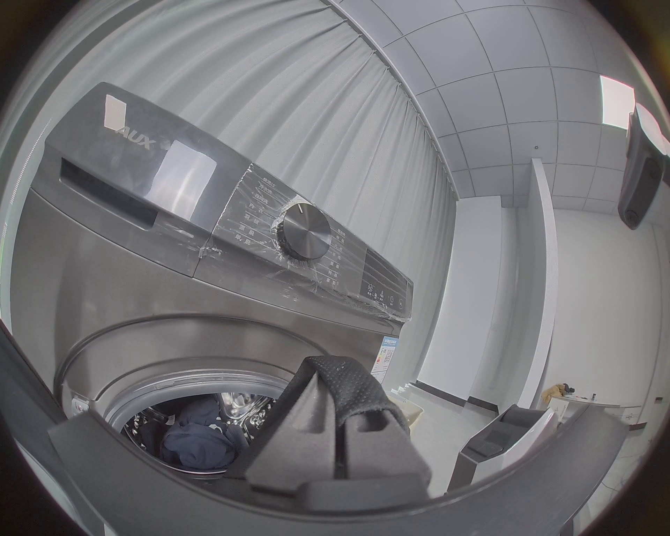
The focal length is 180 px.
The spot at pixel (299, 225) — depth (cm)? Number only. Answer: 17.2
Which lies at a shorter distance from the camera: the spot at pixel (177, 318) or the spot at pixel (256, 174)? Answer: spot at pixel (177, 318)
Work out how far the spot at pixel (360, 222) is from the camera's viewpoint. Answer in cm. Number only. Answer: 102.2
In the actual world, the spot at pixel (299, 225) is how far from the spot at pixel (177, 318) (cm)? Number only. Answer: 14.4
